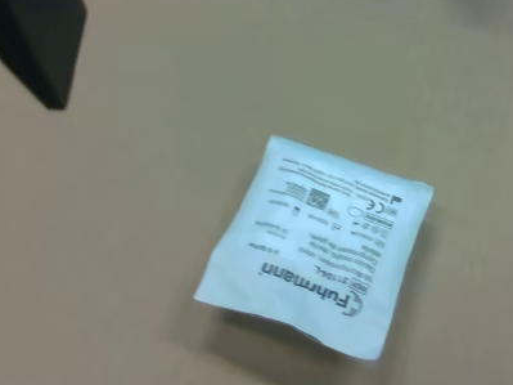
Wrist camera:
**Question:** 1 inch of clearance, enough for the cotton packet near (311, 255)? Write 1 for yes and 0 for no.
**Answer:** 0

**Question:** what is distance of the cotton packet near (311, 255) to the camera
**Answer:** 12.1 inches.

